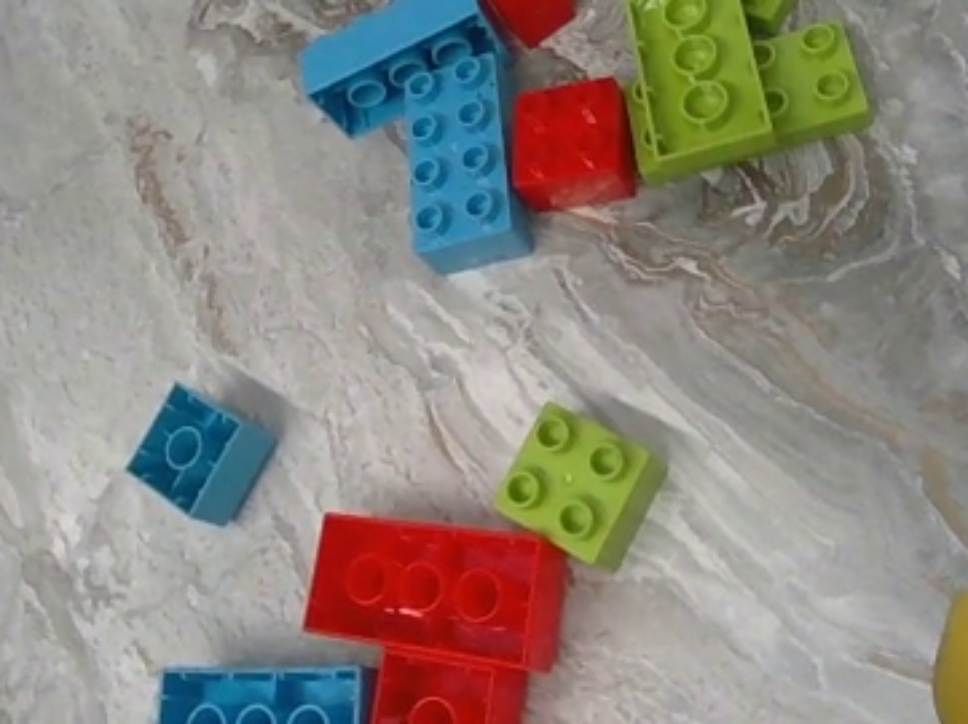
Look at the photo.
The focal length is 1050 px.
how far till the fingertips are even with the lime brick at (813, 84)
(in centimetres)

Approximately 20.7 centimetres.

After a 8 centimetres push forward along its pointing axis, is the end effector still shy of the lime green lego at (580, 486)?

yes

What left-right shift would put the TCP in line with the lime brick at (813, 84)? (in centimetres)

Roughly 10.9 centimetres to the right.

Which way should I jog the tool to line it up with the lime green lego at (580, 486), left or right?

Right, I think.

